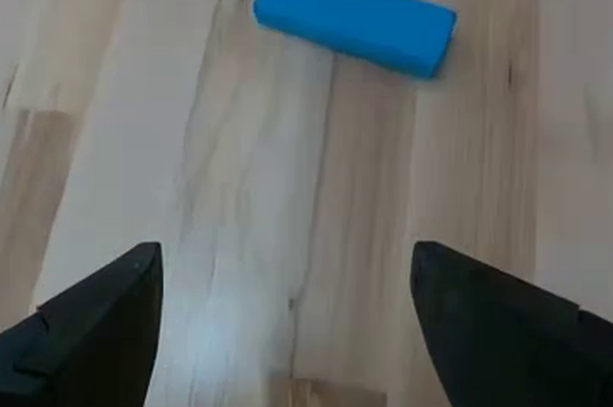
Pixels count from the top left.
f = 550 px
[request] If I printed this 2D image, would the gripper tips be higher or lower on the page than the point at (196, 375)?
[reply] higher
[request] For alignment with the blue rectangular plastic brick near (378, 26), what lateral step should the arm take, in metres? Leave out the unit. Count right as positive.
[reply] +0.043
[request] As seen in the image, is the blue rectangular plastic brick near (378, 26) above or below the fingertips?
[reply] above
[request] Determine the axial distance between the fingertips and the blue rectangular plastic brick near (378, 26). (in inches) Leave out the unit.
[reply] 4.5
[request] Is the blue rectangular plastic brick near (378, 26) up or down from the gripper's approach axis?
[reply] up
